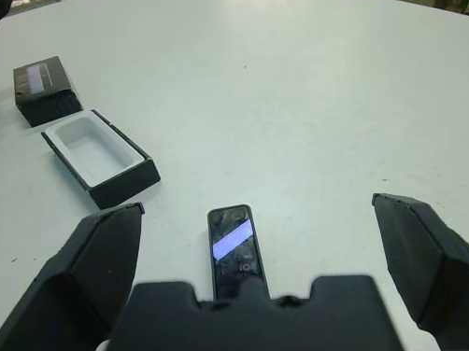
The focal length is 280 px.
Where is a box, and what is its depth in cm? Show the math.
Location: (43, 91)
Edges: (16, 101), (69, 82)
Apparent size = √((69 − 16)² + (101 − 82)²) = 56 px
Real size ≈ 5.4 cm
Depth = focal length × real size ÷ apparent size = 280 × 5.4 ÷ 56 = 27.0 cm
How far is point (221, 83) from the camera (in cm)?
32.4
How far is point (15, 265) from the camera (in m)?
0.18
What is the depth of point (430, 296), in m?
0.08
